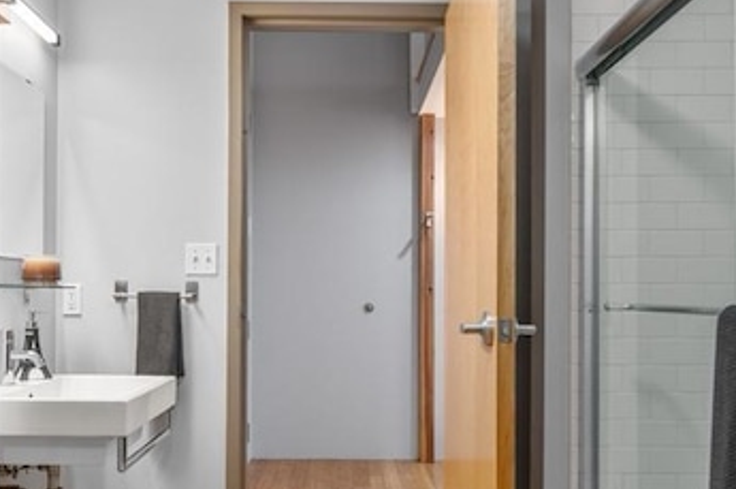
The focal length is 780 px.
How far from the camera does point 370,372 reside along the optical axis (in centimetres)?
483

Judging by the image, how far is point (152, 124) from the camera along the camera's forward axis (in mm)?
2806

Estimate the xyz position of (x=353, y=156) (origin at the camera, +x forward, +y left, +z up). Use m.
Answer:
(4.91, 0.10, 0.53)

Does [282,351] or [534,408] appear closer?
[534,408]

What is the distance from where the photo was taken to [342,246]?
16.0 feet

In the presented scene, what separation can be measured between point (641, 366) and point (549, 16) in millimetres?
995

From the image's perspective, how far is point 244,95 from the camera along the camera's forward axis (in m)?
2.85

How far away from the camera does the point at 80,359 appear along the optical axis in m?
2.74

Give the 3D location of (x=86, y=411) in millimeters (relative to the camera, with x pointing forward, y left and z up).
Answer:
(1978, 734, -433)

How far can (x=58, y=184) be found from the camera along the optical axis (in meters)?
2.78

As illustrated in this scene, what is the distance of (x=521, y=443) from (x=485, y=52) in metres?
1.18

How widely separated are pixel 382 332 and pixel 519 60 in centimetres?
263

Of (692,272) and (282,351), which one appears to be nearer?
(692,272)

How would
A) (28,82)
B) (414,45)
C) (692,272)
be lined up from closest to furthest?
1. (692,272)
2. (28,82)
3. (414,45)

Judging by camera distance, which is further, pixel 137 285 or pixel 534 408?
pixel 137 285

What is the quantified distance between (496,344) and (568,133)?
2.39 feet

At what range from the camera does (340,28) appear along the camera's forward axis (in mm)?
2926

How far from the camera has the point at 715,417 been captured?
1.14m

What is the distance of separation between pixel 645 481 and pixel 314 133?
3.34 meters

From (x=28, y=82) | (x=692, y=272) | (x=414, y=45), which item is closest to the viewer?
(x=692, y=272)

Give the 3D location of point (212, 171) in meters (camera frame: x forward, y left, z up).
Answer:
(2.80, 0.56, 0.26)

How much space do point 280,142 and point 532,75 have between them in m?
2.68

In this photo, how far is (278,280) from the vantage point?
484 cm
